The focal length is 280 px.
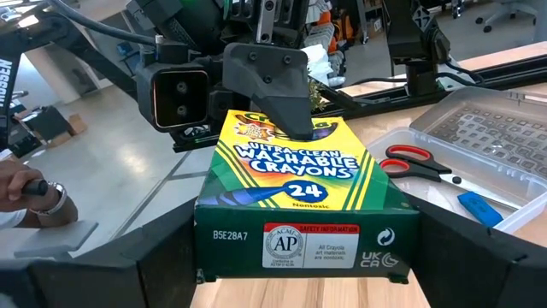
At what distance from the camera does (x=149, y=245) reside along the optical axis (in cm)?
6.5

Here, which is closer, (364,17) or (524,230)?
(524,230)

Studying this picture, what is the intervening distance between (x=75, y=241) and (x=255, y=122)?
762 millimetres

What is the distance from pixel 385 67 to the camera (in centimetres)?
280.0

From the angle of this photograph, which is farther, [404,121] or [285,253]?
[404,121]

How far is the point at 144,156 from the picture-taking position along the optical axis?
305.5cm

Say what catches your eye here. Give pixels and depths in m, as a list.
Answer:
- blue pen (480,206): 0.311 m

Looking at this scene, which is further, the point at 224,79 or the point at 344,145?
the point at 224,79

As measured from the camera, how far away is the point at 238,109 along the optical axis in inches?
8.35

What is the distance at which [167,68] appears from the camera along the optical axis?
193 millimetres

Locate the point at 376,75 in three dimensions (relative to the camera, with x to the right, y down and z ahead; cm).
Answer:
(100.1, -78.2, 270.1)

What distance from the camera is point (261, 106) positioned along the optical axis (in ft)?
0.535

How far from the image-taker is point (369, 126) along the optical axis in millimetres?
552

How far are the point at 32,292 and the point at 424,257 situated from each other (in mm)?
94

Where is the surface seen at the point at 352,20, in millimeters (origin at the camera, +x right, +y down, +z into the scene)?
(1026, -1778, 3609)

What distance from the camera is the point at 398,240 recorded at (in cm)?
8.7

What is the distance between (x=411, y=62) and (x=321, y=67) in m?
1.766

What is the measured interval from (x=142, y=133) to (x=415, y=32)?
12.676 feet
